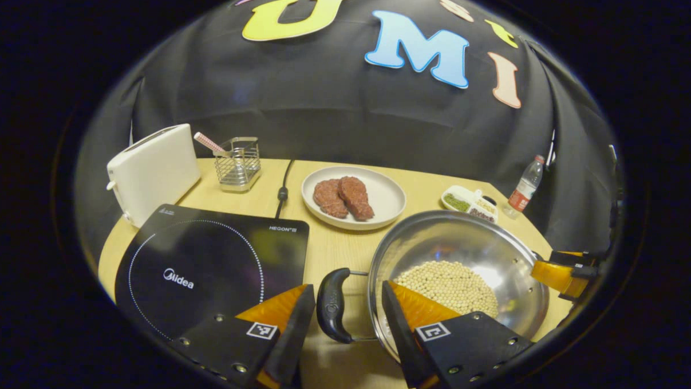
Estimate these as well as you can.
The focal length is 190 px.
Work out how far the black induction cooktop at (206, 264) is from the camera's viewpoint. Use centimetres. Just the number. 14.9
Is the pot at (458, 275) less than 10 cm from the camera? no
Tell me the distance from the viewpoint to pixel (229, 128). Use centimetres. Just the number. 47.3
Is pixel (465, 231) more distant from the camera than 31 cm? no
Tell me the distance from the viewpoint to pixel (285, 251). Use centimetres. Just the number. 19.1
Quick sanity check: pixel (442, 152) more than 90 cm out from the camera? no
